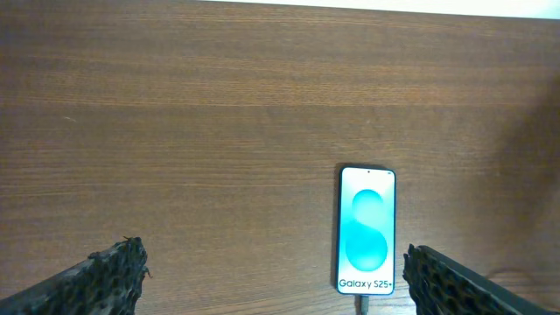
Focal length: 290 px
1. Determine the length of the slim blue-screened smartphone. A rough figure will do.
160 millimetres
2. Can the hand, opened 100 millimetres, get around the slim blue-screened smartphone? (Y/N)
Y
